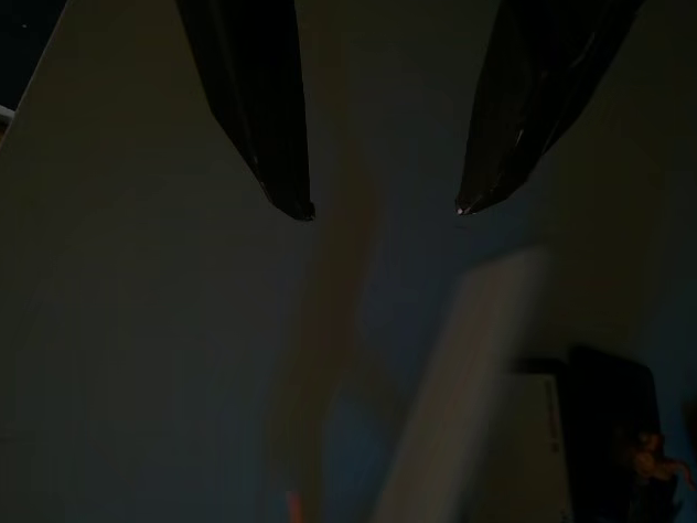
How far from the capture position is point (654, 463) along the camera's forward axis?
0.220 metres

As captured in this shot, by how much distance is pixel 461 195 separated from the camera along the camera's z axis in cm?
11.0

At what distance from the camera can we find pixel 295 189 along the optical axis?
0.298ft

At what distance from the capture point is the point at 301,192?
0.094 metres

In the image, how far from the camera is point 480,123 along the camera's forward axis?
0.317 ft

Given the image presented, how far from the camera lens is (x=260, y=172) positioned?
0.087 m

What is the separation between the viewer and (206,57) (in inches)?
2.72
